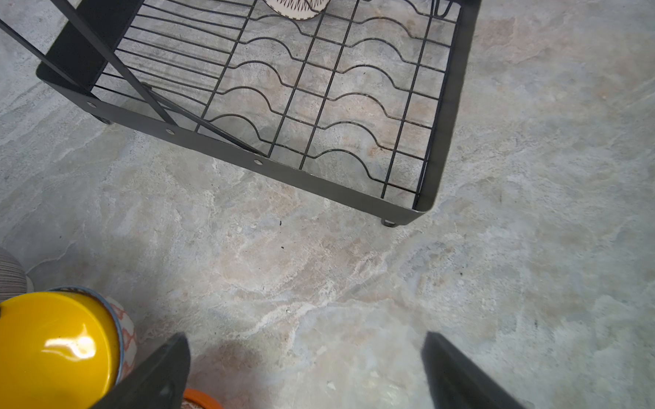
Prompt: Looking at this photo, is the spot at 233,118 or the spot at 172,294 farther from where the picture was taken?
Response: the spot at 233,118

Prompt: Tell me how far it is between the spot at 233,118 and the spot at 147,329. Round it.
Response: 24 cm

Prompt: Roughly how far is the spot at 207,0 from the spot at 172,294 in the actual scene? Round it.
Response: 37 cm

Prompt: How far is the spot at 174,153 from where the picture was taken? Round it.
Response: 28 cm

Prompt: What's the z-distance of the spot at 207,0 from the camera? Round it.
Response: 33 cm

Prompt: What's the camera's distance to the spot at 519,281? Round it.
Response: 27 cm

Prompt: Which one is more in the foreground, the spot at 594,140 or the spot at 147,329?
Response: the spot at 147,329

